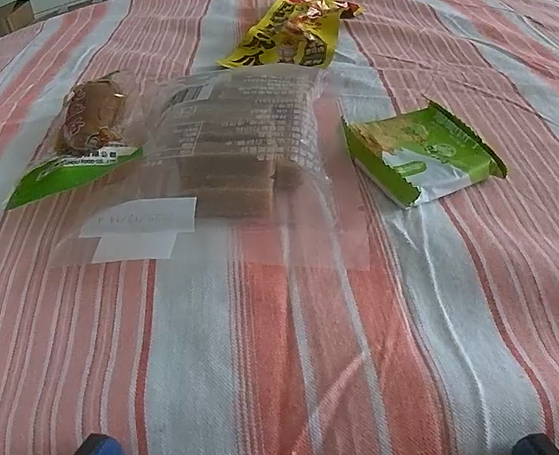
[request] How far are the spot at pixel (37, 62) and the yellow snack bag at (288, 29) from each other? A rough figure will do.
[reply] 235 mm
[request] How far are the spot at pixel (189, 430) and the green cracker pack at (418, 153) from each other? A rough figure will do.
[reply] 120 mm
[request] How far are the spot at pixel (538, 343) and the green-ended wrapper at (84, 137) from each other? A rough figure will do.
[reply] 173 mm
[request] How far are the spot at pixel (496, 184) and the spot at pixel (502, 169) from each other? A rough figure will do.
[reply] 6 mm
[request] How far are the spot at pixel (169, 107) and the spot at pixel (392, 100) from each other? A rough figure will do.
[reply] 100 mm
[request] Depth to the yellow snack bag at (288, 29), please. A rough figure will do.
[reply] 234 mm
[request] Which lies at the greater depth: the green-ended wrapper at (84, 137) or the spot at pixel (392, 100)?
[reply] The spot at pixel (392, 100)
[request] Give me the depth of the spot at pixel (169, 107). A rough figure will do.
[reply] 169 mm
